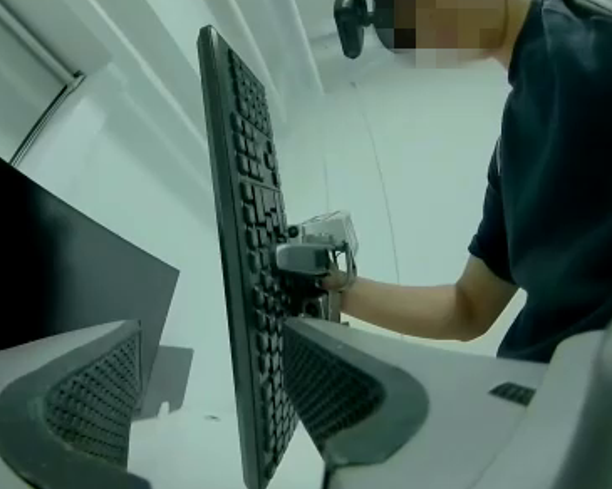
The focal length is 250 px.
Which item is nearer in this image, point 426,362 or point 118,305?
point 426,362

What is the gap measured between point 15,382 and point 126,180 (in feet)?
2.720

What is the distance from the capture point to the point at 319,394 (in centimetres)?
7.9

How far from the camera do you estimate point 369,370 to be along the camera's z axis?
0.203 ft

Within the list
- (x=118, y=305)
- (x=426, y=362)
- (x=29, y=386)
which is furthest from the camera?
(x=118, y=305)

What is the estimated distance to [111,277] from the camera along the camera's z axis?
369mm

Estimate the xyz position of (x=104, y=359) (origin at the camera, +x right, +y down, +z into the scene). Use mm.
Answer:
(-54, 36, 56)

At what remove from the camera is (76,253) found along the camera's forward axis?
294 mm

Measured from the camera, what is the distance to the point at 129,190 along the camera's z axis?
0.659m

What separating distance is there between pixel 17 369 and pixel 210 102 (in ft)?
0.503

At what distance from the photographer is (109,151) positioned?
0.573 meters

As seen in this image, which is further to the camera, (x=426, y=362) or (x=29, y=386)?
(x=426, y=362)

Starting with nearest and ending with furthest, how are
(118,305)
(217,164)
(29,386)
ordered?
(29,386) → (217,164) → (118,305)

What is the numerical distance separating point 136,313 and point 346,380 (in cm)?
51.5

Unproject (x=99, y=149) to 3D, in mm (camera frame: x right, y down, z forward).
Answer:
(-588, -270, 535)

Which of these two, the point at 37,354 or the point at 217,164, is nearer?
the point at 37,354

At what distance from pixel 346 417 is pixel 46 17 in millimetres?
1026

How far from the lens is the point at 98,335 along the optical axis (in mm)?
60

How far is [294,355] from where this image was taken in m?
0.093

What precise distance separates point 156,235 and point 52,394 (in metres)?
0.882

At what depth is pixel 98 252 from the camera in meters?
0.337

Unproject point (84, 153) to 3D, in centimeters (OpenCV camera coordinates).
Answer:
(-58.9, -24.0, 47.9)

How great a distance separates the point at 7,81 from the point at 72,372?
0.885 meters
